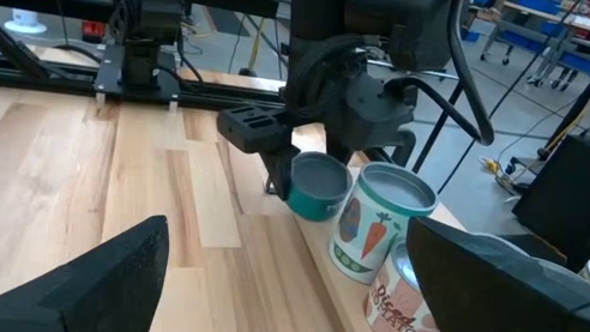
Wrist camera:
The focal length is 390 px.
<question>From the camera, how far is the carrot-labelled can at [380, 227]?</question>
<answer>I'd estimate 30.4 cm.</answer>
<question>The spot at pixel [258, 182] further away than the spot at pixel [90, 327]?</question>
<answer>Yes.</answer>
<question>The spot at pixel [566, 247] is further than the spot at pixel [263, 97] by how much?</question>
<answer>The gap is 139.1 cm.</answer>
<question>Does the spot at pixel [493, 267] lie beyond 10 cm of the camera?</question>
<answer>No.</answer>
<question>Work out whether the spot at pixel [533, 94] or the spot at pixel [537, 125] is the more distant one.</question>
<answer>Farther: the spot at pixel [533, 94]</answer>
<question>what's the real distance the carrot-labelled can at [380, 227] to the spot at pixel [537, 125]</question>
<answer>Close to 398.4 cm.</answer>
